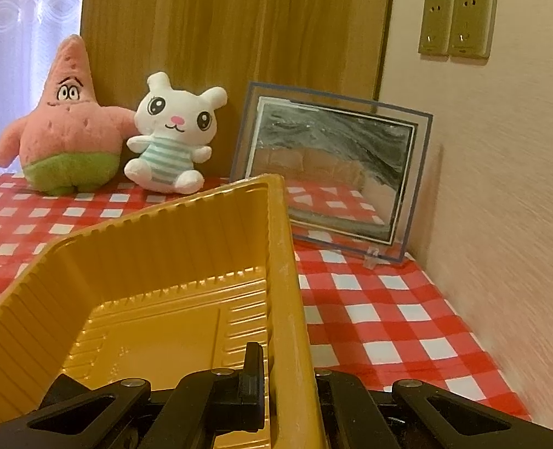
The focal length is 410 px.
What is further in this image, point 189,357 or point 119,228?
point 119,228

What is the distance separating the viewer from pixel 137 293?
1.030 feet

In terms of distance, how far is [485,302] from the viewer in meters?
0.336

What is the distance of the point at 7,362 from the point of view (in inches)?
7.80

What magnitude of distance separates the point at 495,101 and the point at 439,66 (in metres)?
0.131

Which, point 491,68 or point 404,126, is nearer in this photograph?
point 491,68

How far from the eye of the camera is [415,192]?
0.427m

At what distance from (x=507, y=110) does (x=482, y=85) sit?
5.3 centimetres

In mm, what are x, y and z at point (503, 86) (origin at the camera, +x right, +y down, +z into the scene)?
(209, -131, 322)

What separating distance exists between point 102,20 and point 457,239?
23.30 inches

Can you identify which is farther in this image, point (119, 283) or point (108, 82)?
point (108, 82)

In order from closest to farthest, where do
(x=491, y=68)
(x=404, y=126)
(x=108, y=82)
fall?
(x=491, y=68), (x=404, y=126), (x=108, y=82)

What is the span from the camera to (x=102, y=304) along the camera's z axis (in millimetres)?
314

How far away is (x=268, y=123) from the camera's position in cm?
45.9

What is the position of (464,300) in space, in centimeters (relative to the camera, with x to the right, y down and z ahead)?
(18.7, 7.2, 37.1)

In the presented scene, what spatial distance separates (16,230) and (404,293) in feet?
1.492

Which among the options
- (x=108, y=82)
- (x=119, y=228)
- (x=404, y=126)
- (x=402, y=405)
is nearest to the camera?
(x=402, y=405)

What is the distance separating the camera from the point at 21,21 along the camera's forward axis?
3.857 ft

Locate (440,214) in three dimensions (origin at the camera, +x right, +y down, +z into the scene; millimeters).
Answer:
(185, -14, 438)

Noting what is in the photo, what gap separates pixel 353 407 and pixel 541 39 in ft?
1.102

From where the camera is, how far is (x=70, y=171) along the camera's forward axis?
1.705 feet

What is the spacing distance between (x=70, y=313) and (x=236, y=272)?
134 mm

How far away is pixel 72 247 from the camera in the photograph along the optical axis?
30.8 centimetres
